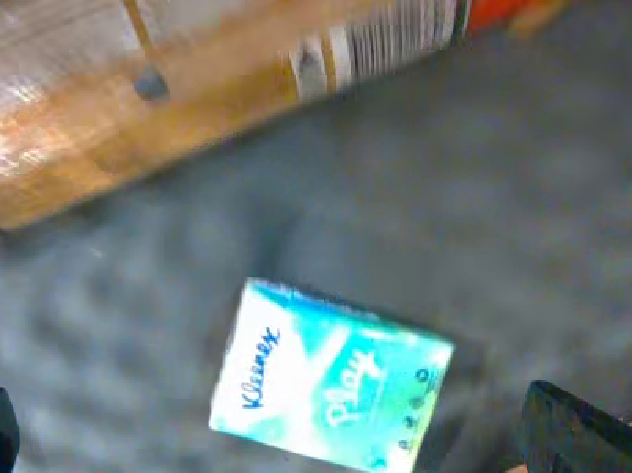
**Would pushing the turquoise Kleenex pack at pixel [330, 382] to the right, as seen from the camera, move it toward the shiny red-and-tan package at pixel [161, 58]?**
No.

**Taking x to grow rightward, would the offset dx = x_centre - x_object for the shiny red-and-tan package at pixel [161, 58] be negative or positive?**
Positive.

